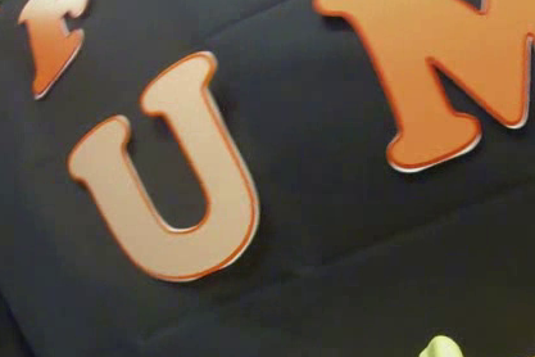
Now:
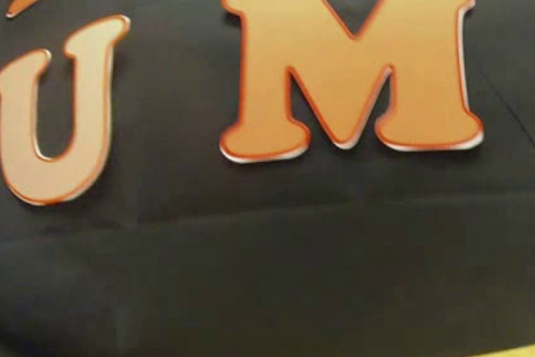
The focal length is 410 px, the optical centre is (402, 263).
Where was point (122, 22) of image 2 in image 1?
[204, 58]
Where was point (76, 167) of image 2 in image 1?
[226, 227]
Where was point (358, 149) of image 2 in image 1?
[528, 126]
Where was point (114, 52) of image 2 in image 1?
[212, 92]
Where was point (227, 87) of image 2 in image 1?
[369, 96]
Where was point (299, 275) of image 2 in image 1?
[508, 262]
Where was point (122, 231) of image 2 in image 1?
[308, 270]
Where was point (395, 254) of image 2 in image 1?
out of view
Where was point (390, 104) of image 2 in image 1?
out of view
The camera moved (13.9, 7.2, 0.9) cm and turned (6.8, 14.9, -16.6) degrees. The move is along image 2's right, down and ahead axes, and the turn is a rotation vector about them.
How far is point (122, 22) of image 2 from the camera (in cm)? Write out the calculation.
Match in image 1: (204, 58)
Lens distortion: too large to triangulate
Depth ≈ 41.9 cm
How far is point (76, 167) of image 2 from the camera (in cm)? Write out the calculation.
Match in image 1: (226, 227)
Lens distortion: too large to triangulate
Depth ≈ 47.3 cm
